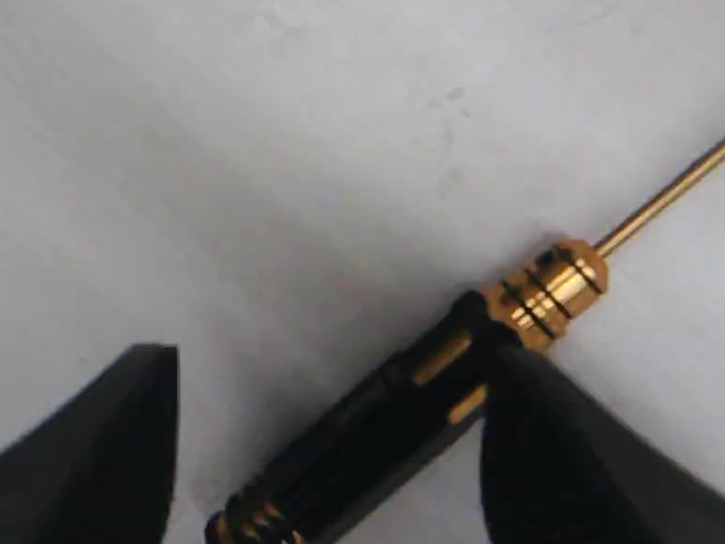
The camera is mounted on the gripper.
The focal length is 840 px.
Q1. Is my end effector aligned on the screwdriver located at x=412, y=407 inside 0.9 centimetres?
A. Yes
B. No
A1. B. No

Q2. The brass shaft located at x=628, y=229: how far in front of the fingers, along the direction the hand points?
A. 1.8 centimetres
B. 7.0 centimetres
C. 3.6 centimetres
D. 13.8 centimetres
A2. C. 3.6 centimetres

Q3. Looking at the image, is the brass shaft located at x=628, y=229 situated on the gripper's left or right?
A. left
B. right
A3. B. right

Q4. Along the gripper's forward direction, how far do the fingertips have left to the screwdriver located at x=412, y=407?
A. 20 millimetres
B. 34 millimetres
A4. A. 20 millimetres

